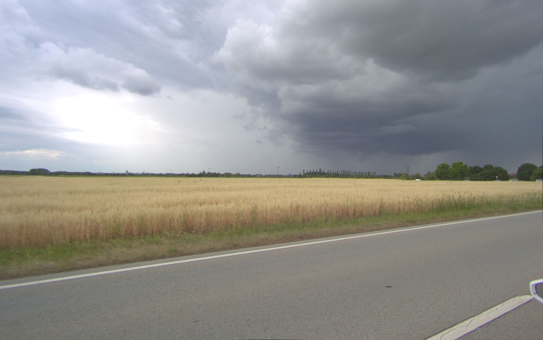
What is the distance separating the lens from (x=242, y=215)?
324 inches

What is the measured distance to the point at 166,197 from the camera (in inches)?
342

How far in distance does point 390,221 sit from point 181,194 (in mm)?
7011

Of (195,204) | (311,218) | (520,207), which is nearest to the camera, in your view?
(195,204)

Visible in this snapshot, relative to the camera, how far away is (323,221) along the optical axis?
339 inches

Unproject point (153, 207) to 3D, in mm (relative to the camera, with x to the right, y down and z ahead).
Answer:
(-3106, 882, 7183)

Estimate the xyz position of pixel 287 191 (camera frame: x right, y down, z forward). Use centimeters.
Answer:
(58, 79, 1147)

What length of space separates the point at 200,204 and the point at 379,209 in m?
6.29

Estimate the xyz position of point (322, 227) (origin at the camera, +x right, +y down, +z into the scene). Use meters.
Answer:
(1.40, 1.51, 7.99)

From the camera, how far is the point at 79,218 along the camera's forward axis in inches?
249

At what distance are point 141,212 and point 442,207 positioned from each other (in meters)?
11.8

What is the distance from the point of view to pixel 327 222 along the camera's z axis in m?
8.45

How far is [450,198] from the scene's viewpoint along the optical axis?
42.2 ft

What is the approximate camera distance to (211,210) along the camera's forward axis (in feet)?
26.0

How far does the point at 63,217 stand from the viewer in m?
6.26

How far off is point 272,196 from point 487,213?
9.34 metres

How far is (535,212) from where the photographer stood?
12396mm

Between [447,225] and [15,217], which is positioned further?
[447,225]

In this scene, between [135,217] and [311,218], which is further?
[311,218]

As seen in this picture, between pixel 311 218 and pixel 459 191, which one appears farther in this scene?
pixel 459 191

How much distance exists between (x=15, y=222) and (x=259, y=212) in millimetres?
5781

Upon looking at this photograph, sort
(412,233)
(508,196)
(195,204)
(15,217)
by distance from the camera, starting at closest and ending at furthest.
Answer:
(15,217) → (412,233) → (195,204) → (508,196)

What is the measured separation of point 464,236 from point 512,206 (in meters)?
10.1
